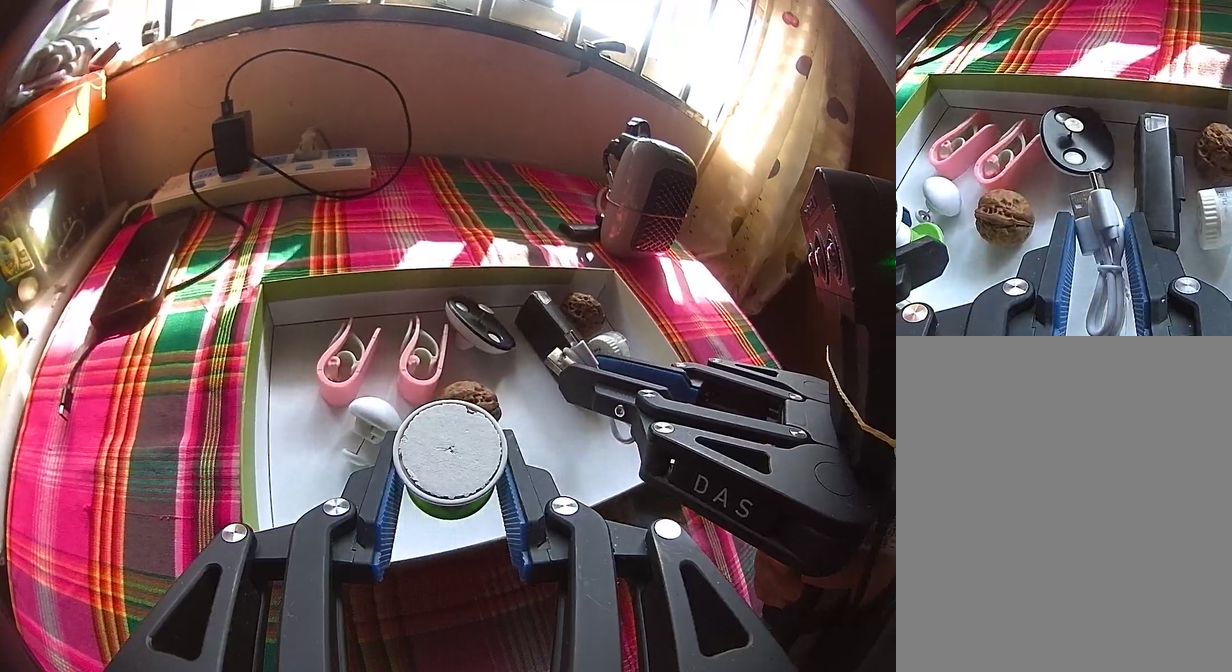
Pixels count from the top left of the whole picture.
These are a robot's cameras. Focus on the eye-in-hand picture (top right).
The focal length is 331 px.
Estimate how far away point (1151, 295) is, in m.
0.074
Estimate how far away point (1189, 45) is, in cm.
23.6
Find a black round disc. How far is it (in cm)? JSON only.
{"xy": [1077, 140], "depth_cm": 17.5}
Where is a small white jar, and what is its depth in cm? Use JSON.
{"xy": [1222, 218], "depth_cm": 12.5}
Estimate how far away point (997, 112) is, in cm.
22.4
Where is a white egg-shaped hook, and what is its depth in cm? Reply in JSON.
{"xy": [943, 196], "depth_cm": 16.4}
